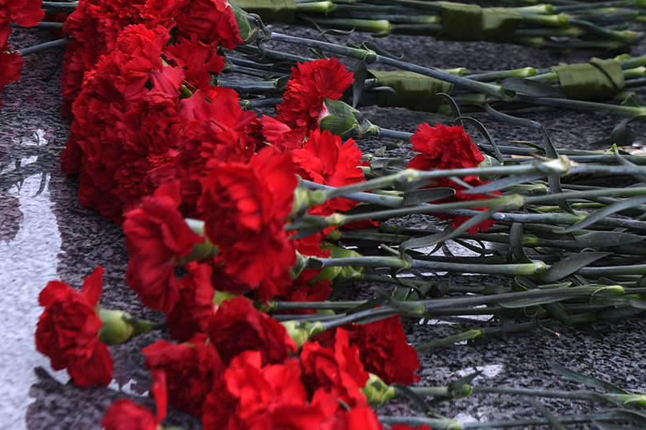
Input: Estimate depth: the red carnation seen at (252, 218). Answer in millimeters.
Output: around 856 mm
